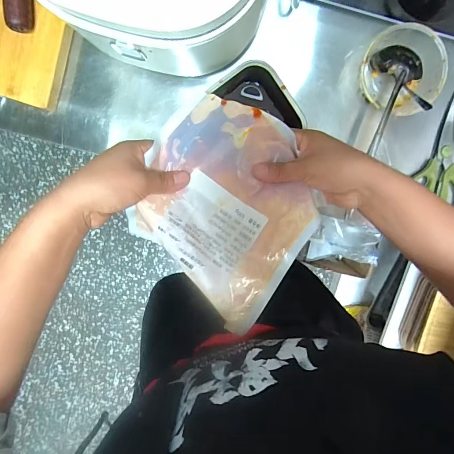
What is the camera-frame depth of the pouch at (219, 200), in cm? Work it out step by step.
Opposite edges: (283, 122), (184, 273)
Physical size parallel to the image plane ~ 18.6 cm
Size in the image = sqrt((283 - 184)**2 + (273 - 122)**2) = 181 px
Focal length ~ 330 px
Depth = focal length * physical size / size in the image = 330 * 18.6 / 181 = 33.9 cm
